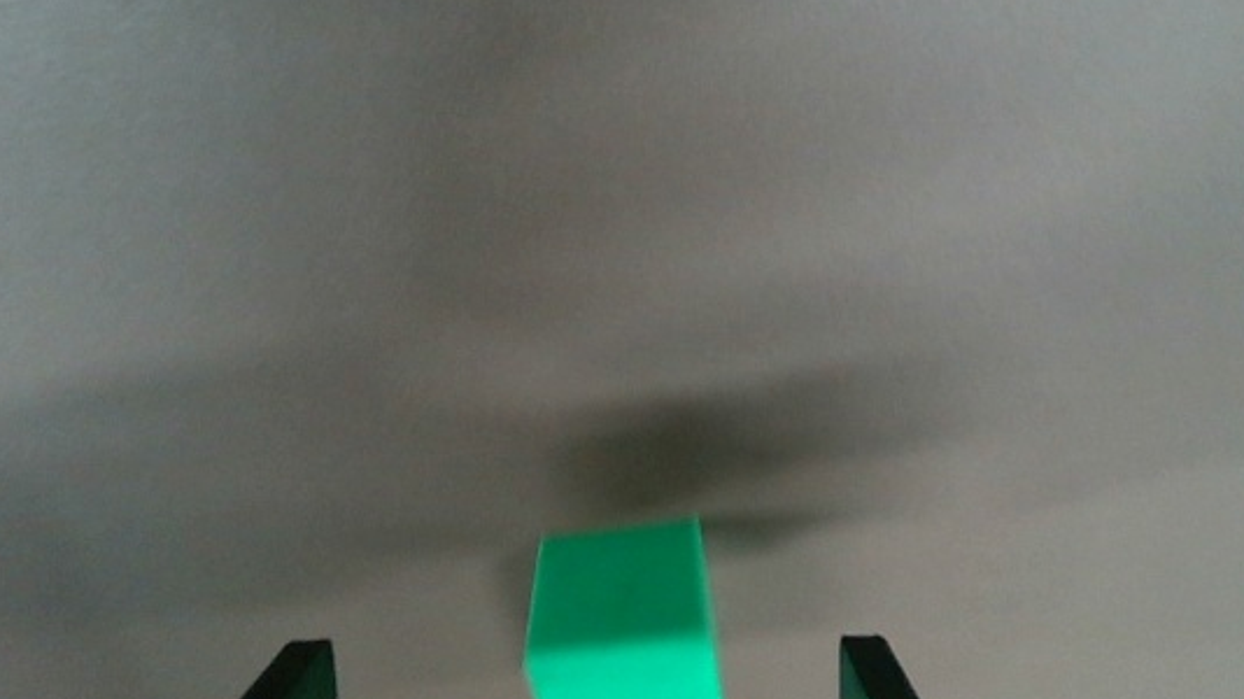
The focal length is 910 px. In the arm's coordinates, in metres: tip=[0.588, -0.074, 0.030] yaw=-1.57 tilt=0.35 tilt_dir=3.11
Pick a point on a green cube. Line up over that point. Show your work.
Green cube: pixel (627, 646)
Where the gripper would land: (599, 517)
Offset right in the picture ≈ 0.007 m
Offset up in the picture ≈ -0.006 m
Picture right, in the arm's axes = (cos(yaw), sin(yaw)) = (cos(-1.57), sin(-1.57)) = (0.001, -1.000)
Picture up, in the arm's axes = (-sin(yaw), cos(yaw)) = (1.000, 0.001)
Move = offset right × picture right + offset up × picture up = 0.007 × (0.001, -1.000) + (-0.006) × (1.000, 0.001) = (-0.006, -0.007) m
New position = tip + move = (0.588, -0.074) + (-0.006, -0.007) = (0.582, -0.081) m
Length of the move = √((-0.006)² + (-0.007)²) = 0.009 m
Lined up before the move (within 0.02 m)? 0.009 < 0.02, so yes
